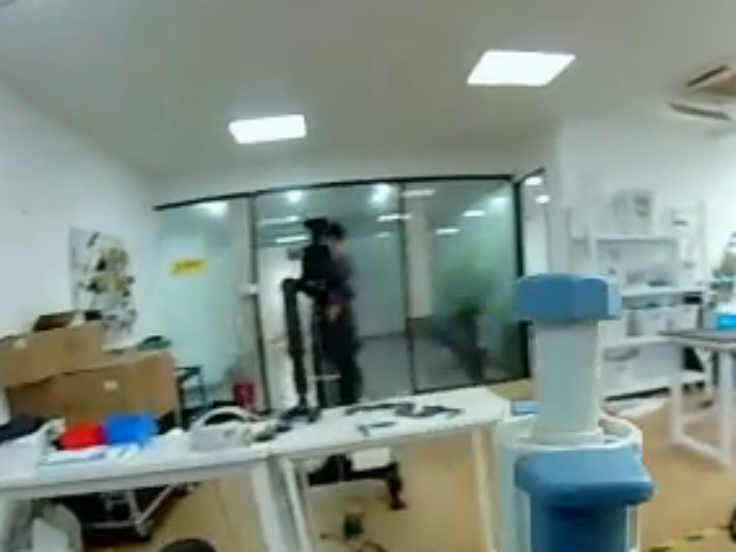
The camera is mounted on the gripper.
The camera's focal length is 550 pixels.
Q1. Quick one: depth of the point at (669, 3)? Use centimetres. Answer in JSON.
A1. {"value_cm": 241.6}

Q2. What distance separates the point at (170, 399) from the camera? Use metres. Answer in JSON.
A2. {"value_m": 3.356}

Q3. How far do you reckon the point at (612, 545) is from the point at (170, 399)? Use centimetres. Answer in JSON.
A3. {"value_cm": 361.2}

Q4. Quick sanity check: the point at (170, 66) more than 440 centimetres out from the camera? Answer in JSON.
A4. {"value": false}

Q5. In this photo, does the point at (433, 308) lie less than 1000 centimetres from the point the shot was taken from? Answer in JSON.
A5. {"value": true}

